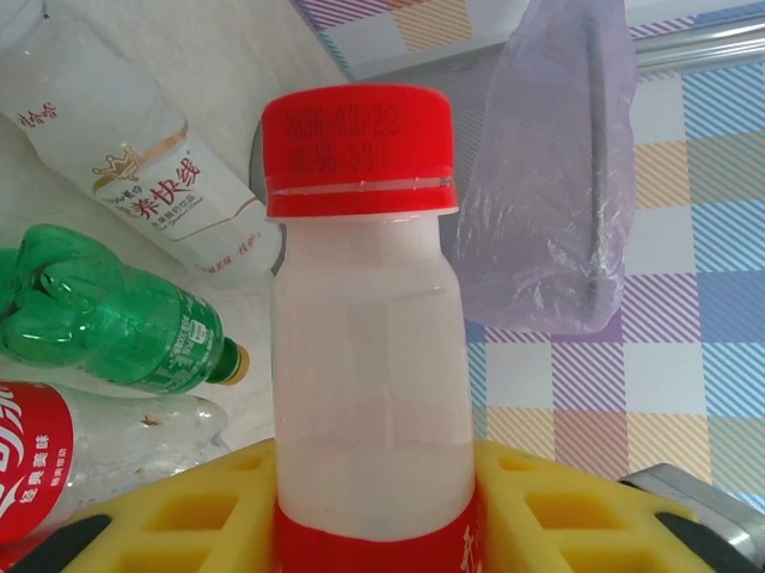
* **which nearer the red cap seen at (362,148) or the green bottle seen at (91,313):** The red cap
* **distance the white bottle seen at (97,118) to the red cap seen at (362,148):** 0.20 metres
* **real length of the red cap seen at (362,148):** 0.03 metres
